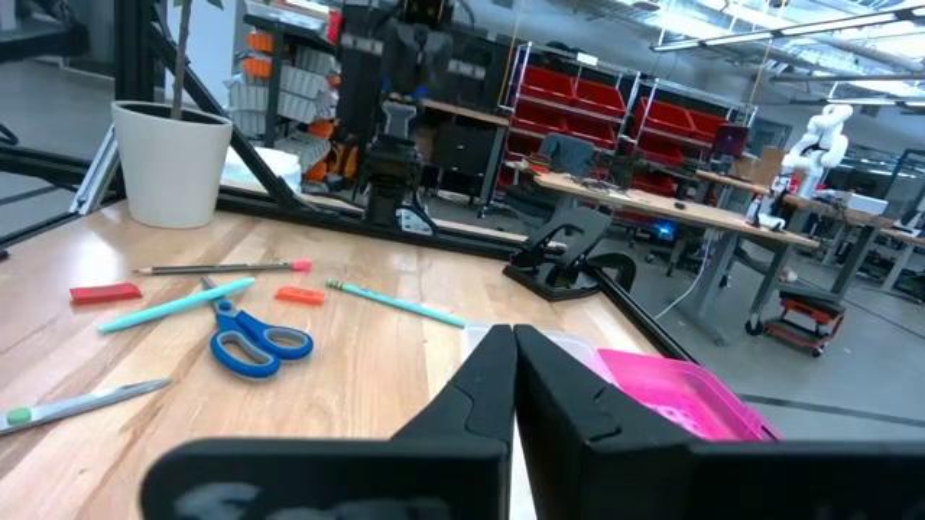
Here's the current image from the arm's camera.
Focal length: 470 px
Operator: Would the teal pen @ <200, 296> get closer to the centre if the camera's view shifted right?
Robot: No.
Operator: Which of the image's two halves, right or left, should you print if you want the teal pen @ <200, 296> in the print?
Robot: Left.
